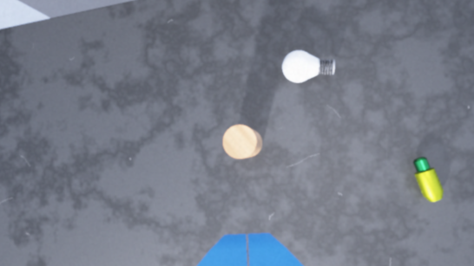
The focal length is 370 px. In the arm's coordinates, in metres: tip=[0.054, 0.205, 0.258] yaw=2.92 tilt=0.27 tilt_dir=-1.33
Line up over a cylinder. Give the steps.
Cylinder: at (241, 141)
Going straight down, the gripper lands at: (276, 176)
Error right in the image ≈ -0.028 m
Error up in the image ≈ 0.040 m
Image right, in the arm's axes = (cos(yaw), sin(yaw)) = (cos(2.92), sin(2.92)) = (-0.976, 0.220)
Image up, in the arm's axes = (-sin(yaw), cos(yaw)) = (-0.220, -0.976)
Move = error right * image right + error up * image up = -0.028 * (-0.976, 0.220) + 0.040 * (-0.220, -0.976) = (0.019, -0.045) m
Goal = tip + move = (0.054, 0.205) + (0.019, -0.045) = (0.073, 0.160) m
Length of the move = sqrt(0.019^2 + (-0.045)^2) = 0.049 m
Lined up to begin with (within 0.02 m)? 0.049 >= 0.02, so no
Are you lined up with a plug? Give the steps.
Plug: at (428, 179)
Going straight down, the gripper lands at: (276, 176)
Error right in the image ≈ 0.152 m
Error up in the image ≈ -0.006 m
Image right, in the arm's axes = (cos(yaw), sin(yaw)) = (cos(2.92), sin(2.92)) = (-0.976, 0.220)
Image up, in the arm's axes = (-sin(yaw), cos(yaw)) = (-0.220, -0.976)
Move = error right * image right + error up * image up = 0.152 * (-0.976, 0.220) + (-0.006) * (-0.220, -0.976) = (-0.147, 0.039) m
Goal = tip + move = (0.054, 0.205) + (-0.147, 0.039) = (-0.093, 0.244) m
Length of the move = sqrt((-0.147)^2 + 0.039^2) = 0.152 m
Lined up (within 0.02 m)? 0.152 >= 0.02, so no
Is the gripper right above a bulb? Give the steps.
Bulb: at (306, 66)
Going straight down, the gripper lands at: (276, 176)
Error right in the image ≈ 0.036 m
Error up in the image ≈ 0.116 m
Image right, in the arm's axes = (cos(yaw), sin(yaw)) = (cos(2.92), sin(2.92)) = (-0.976, 0.220)
Image up, in the arm's axes = (-sin(yaw), cos(yaw)) = (-0.220, -0.976)
Move = error right * image right + error up * image up = 0.036 * (-0.976, 0.220) + 0.116 * (-0.220, -0.976) = (-0.061, -0.105) m
Goal = tip + move = (0.054, 0.205) + (-0.061, -0.105) = (-0.007, 0.100) m
Length of the move = sqrt((-0.061)^2 + (-0.105)^2) = 0.121 m
Lined up (within 0.02 m)? 0.121 >= 0.02, so no
